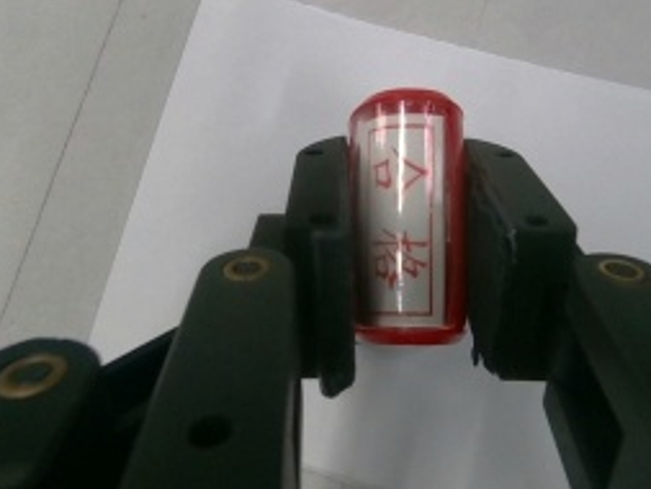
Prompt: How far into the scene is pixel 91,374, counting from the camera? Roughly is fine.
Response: It's 6 cm away.

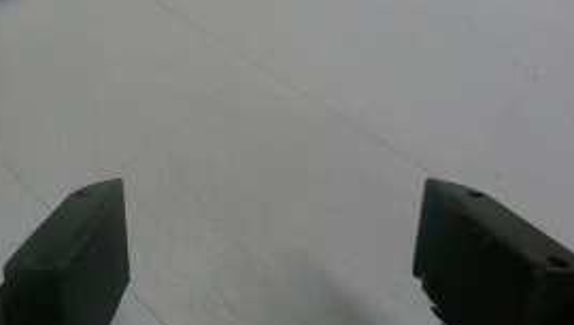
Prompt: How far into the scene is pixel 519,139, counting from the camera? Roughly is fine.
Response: It's 17 cm away.

